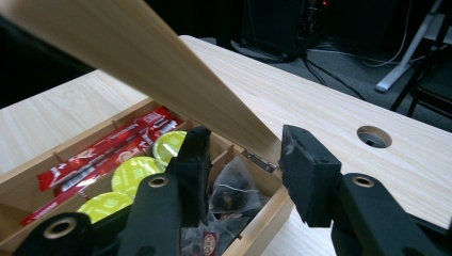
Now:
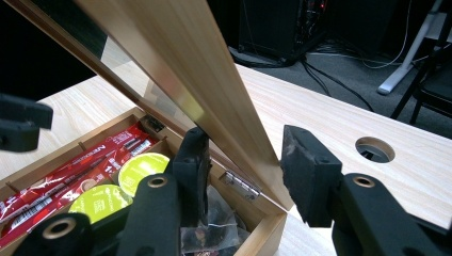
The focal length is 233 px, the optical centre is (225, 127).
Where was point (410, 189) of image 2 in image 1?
[405, 170]
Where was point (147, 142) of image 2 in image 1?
[173, 122]
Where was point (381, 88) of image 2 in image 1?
[378, 85]
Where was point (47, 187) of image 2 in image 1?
[90, 157]
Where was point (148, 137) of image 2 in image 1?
[175, 118]
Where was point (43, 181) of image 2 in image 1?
[86, 152]
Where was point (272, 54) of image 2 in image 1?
[273, 50]
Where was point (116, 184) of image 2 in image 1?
[151, 156]
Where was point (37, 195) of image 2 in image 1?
[83, 163]
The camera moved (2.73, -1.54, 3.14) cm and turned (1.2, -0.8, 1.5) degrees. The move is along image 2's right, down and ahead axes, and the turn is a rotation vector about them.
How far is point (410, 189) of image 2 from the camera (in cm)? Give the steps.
Match in image 1: (405, 170)
Lens distortion: small
Corrected for the turn = (405, 170) rotated by (-1.2, 0.8, -1.5) degrees = (412, 171)
Parallax in y = 171 - 189 = -18 px
Pixels from centre = 171 - 127 = 44 px
Depth = (focal length * move down - pixels from centre * move ahead) / parallax = (233 * (-1.54) - 44 * 3.14) / (-18) = (-358.82 - 138.16) / (-18) = -496.98 / (-18) = 27.6 cm
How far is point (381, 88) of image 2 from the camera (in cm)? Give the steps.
Match in image 1: (378, 85)
Lens distortion: small
Corrected for the turn = (378, 85) rotated by (-1.2, 0.8, -1.5) degrees = (381, 86)
Parallax in y = 86 - 88 = -2 px, too small to triangulate
Depth ~ 146.8 cm
